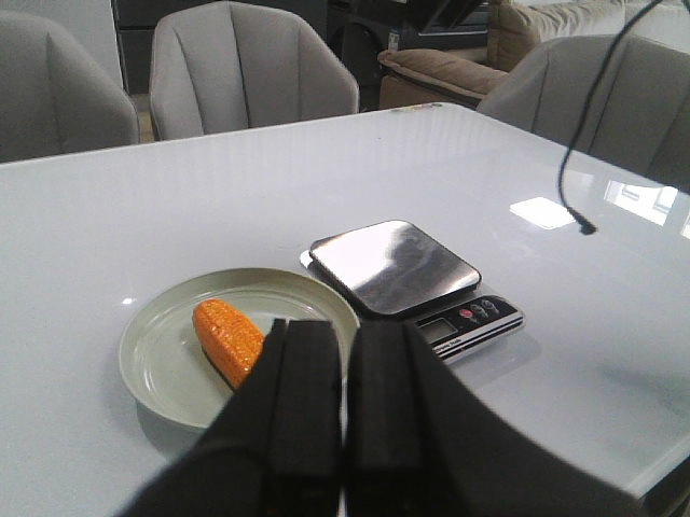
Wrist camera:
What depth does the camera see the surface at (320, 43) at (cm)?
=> The depth is 124.3cm.
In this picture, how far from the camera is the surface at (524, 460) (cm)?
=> 6.7cm.
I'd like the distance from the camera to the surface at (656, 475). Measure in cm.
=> Depth: 38.4cm.
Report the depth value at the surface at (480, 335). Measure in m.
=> Maybe 0.471m.
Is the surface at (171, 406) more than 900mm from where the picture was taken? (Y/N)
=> N
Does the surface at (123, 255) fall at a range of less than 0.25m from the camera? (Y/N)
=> N
